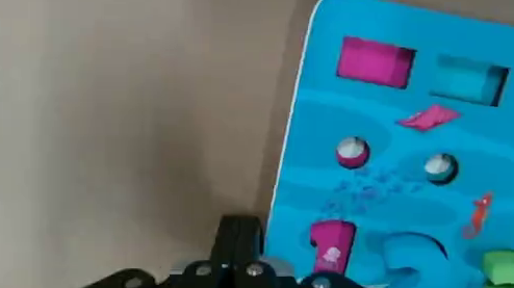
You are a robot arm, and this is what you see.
Jaw opening for the pink block at 368,60? Measure in inches. -> I'd put it at 0.5 inches.
camera to the pink block at 368,60 distance pls
Measure in inches. -> Maybe 5.4 inches.
please estimate depth for the blue board at 461,114
Measure in inches. -> Close to 5.5 inches.
Determine the length of the pink block at 368,60. Measure in inches. -> Looks like 1.0 inches.
